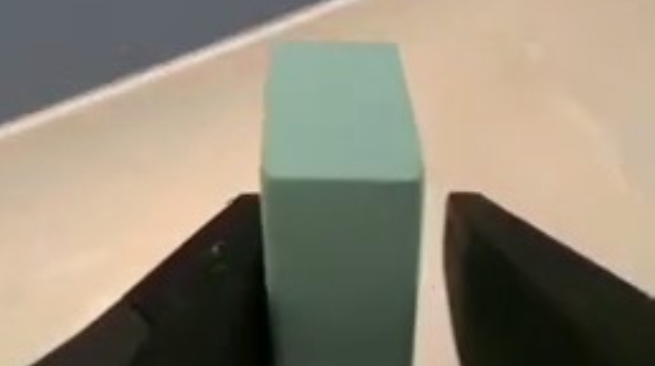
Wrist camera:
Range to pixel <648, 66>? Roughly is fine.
Around 20cm
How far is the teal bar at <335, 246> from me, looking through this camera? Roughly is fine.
Around 8cm
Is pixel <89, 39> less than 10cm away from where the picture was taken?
No
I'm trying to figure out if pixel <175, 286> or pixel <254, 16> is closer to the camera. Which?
Pixel <175, 286>
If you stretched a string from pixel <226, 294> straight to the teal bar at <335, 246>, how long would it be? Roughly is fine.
Around 1cm
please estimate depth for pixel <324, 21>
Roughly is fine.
Around 14cm
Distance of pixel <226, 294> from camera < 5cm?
No
